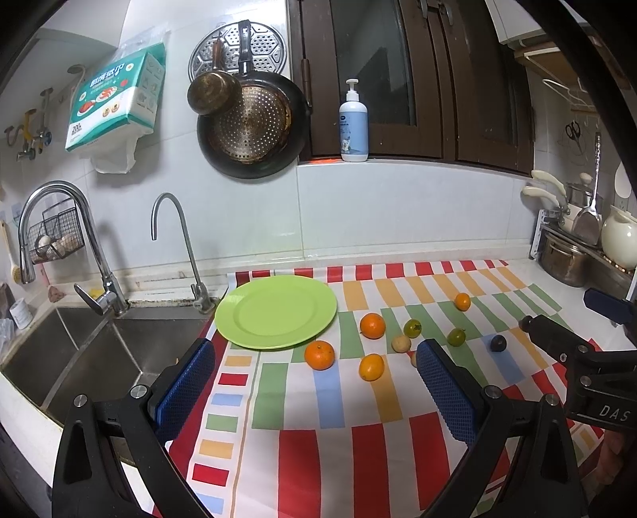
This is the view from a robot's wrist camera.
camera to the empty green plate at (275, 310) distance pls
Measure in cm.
43.9 centimetres
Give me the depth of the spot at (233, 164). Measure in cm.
41.8 centimetres
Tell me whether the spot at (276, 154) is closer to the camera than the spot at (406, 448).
no
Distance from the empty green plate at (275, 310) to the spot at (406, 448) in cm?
31.9 centimetres
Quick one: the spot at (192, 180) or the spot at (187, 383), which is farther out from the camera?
the spot at (192, 180)
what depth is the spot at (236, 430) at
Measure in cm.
22.9 centimetres
